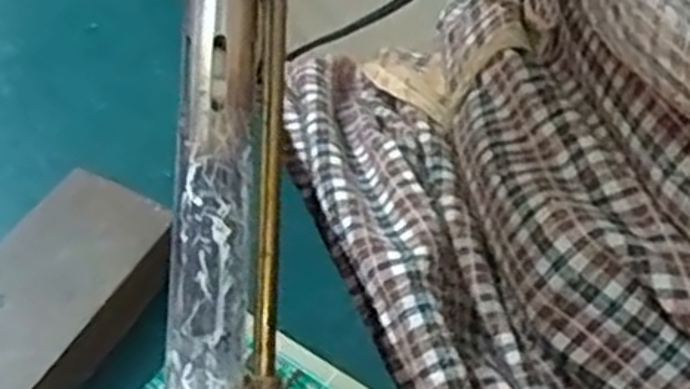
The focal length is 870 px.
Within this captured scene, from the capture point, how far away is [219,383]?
0.143 meters

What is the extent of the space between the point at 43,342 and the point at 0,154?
0.262 ft

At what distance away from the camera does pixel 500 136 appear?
0.928ft

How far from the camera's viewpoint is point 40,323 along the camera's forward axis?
185mm

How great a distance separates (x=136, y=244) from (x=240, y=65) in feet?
0.231

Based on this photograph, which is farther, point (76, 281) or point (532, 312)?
point (532, 312)

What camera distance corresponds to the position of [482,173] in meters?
0.278

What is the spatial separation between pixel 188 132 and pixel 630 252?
13.3cm

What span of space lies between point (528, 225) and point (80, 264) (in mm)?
125

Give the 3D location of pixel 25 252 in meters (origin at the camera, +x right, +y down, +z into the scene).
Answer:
(-0.073, 0.013, 0.197)

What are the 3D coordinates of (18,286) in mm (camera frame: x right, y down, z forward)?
(-72, 20, 190)

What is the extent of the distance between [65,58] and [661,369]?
19.5cm

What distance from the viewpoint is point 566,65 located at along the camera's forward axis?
0.290 m

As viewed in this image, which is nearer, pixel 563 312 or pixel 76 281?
pixel 76 281

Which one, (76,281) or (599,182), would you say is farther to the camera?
(599,182)

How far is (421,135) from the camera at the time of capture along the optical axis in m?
0.327

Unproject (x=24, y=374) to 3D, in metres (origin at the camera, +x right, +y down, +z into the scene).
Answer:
(-0.065, 0.037, 0.176)

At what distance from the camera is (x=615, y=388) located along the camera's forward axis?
0.235 meters

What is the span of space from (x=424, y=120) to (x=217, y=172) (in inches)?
7.91

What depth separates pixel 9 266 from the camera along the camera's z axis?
0.193m

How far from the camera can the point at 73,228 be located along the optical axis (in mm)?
203
